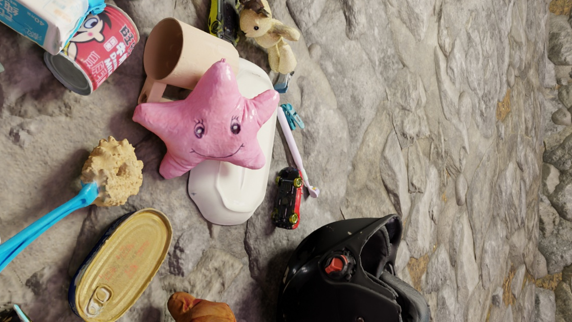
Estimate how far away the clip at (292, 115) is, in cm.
83.0
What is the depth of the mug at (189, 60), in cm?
63.7
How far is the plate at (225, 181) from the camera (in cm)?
73.3
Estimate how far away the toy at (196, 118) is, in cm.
61.8
